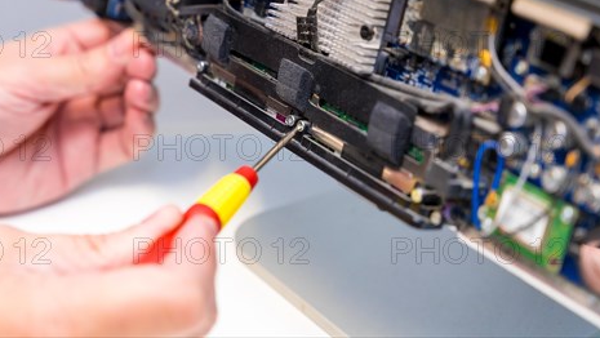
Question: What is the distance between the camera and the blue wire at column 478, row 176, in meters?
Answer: Roughly 0.598 meters.

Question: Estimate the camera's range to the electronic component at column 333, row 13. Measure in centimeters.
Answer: It's about 66.6 centimeters away.

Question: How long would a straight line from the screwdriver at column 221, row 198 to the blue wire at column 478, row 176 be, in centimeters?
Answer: Somewhere around 13.0 centimeters.

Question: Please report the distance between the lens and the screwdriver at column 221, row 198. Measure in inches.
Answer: 24.0 inches.

